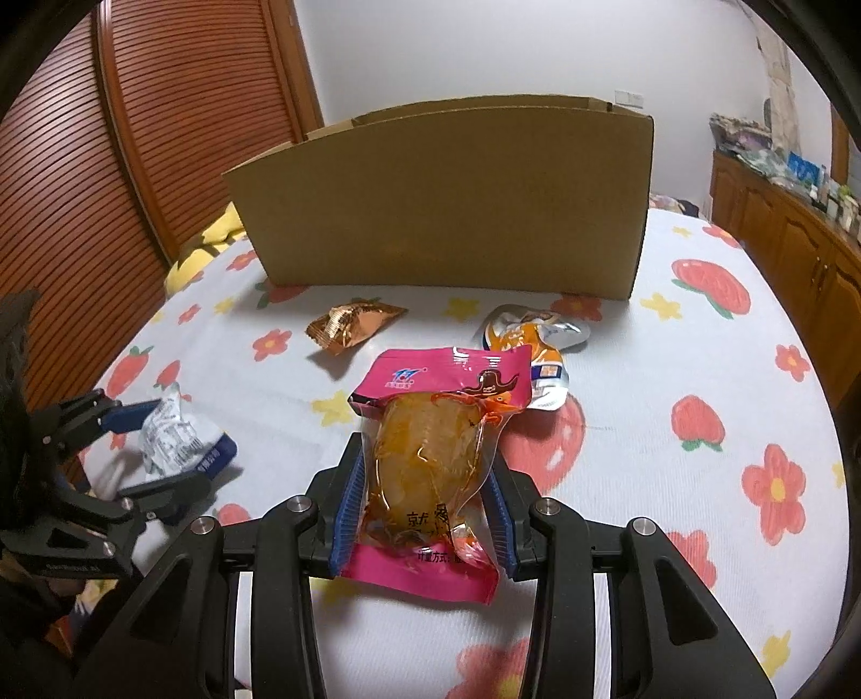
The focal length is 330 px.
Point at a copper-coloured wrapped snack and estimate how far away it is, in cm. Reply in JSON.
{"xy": [353, 325], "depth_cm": 19.0}
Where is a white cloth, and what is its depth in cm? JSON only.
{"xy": [672, 483], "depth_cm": 10.6}
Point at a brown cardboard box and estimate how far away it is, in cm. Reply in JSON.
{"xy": [440, 204], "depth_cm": 18.3}
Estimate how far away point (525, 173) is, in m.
0.152
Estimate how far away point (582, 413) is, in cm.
14.3
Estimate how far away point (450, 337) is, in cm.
19.6
